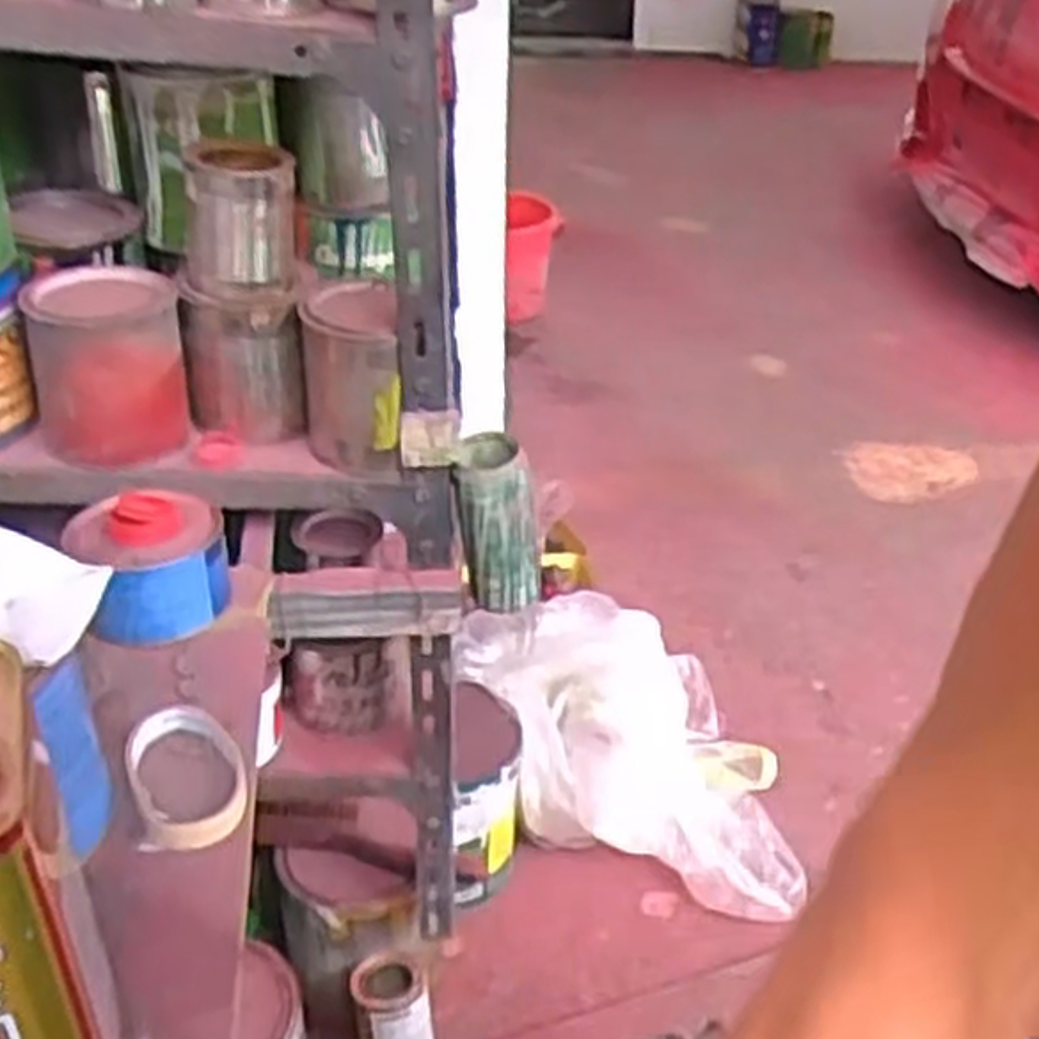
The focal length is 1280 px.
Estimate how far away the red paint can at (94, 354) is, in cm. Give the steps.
Edge pixels: (104, 266), (105, 467)
True size ≈ 14.4 cm
Size in the image = √((105 - 104)² + (467 - 266)²) = 201 px
Distance = focal length × true size / size in the image = 1280 × 14.4 / 201 = 91.7 cm
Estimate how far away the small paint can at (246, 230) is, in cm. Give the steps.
Edge pixels: (239, 140), (239, 301)
True size ≈ 11.5 cm
Size in the image = 301 - 140 = 161 px
Distance = focal length × true size / size in the image = 1280 × 11.5 / 161 = 91.4 cm
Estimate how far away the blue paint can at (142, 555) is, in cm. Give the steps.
Edge pixels: (63, 550), (226, 550)
True size ≈ 11.1 cm
Size in the image = 226 - 63 = 163 px
Distance = focal length × true size / size in the image = 1280 × 11.1 / 163 = 87.2 cm
